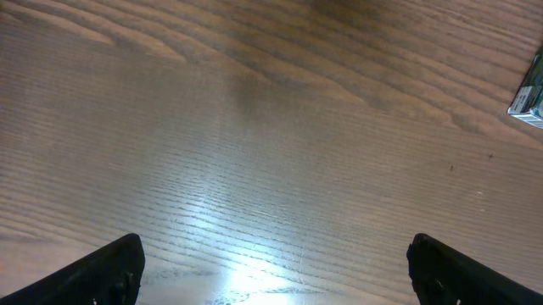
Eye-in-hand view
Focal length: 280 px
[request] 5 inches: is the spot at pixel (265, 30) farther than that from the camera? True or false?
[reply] True.
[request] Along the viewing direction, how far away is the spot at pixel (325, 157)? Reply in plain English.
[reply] Measured from the camera, the spot at pixel (325, 157) is 9.8 inches away.
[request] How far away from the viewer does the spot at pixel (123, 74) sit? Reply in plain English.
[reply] From the viewpoint of this photo, the spot at pixel (123, 74) is 9.2 inches away.
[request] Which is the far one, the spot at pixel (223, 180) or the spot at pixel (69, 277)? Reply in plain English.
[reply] Of the spot at pixel (223, 180) and the spot at pixel (69, 277), the more remote from the camera is the spot at pixel (223, 180).
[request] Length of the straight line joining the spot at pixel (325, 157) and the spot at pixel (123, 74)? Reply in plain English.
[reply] The distance from the spot at pixel (325, 157) to the spot at pixel (123, 74) is 7.5 inches.
